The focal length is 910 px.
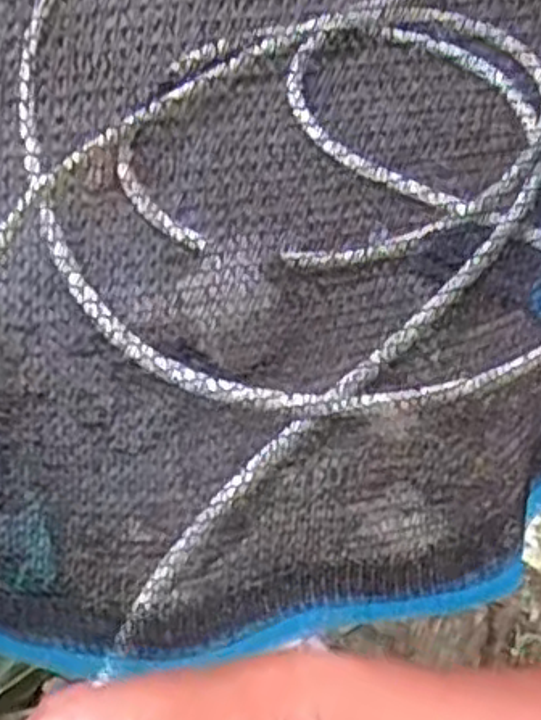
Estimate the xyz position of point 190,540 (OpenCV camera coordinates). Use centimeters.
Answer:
(-4.5, 10.2, 51.6)

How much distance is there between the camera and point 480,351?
1.808 feet

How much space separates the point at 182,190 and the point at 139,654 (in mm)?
273

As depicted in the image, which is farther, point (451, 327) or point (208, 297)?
point (451, 327)

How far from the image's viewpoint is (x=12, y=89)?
0.404 m

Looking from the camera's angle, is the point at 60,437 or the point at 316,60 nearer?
the point at 316,60

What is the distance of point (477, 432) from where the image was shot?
1.832 feet

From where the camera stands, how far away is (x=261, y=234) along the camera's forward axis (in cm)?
46.1

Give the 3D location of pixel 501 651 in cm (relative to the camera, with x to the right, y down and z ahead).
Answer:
(17.4, 21.9, 67.5)

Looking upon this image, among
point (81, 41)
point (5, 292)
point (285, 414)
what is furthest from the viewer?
point (285, 414)

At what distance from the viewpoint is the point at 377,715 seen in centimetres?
30.4

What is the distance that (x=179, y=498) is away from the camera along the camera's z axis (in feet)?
1.657

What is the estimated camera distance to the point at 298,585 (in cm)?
55.8

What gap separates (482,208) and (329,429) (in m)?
0.151

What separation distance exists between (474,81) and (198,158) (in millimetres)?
149

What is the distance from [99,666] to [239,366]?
0.210 metres

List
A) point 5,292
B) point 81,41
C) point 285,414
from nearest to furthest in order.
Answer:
point 81,41 < point 5,292 < point 285,414

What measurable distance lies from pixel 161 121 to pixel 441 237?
16.8 cm

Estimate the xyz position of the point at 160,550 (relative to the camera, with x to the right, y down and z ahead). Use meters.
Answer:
(-0.061, 0.106, 0.514)

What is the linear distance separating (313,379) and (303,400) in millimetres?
13

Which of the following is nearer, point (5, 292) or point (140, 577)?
point (5, 292)

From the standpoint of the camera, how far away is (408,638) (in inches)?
26.30

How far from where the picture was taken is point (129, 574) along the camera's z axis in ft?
1.700
